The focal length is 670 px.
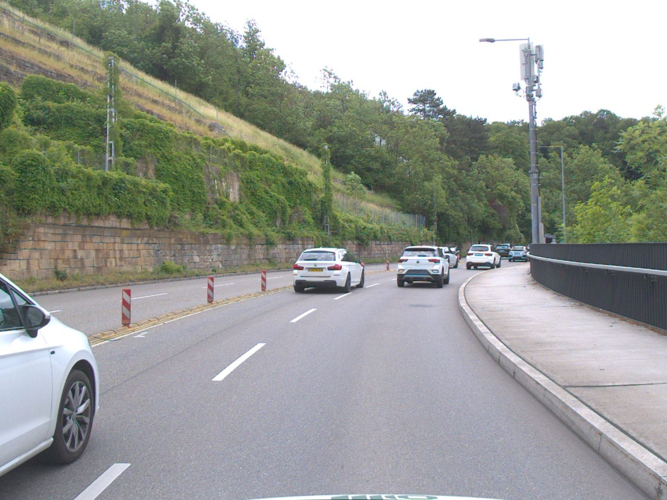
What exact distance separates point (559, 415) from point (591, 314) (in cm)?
697

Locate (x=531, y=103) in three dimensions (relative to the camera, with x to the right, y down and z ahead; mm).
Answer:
(8575, -6031, 28907)

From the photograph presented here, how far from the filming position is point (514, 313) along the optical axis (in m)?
13.5

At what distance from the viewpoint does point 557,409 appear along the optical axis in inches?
251

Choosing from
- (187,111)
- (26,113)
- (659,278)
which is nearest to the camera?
(659,278)

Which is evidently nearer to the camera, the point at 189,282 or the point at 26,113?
the point at 189,282

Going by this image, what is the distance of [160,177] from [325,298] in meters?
17.5

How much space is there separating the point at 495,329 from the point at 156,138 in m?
26.6

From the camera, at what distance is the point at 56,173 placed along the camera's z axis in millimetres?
23491

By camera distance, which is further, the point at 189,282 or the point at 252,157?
the point at 252,157

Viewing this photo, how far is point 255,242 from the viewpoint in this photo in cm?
4016

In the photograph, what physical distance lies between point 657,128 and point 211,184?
27.6 metres

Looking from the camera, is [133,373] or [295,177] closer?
[133,373]

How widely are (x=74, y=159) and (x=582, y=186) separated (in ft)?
159

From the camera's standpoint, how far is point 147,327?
1263cm

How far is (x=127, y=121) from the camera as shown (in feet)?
108

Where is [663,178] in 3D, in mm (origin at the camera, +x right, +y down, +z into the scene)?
(7355, -1521, 14847)

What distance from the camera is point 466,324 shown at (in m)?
13.5

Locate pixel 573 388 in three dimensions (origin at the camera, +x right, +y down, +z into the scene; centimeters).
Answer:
(238, 131, 661)

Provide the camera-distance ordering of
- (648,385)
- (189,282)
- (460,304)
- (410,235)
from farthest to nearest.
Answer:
1. (410,235)
2. (189,282)
3. (460,304)
4. (648,385)

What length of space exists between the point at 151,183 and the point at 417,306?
16.1m

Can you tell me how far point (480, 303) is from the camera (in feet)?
53.1

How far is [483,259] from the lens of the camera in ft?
144
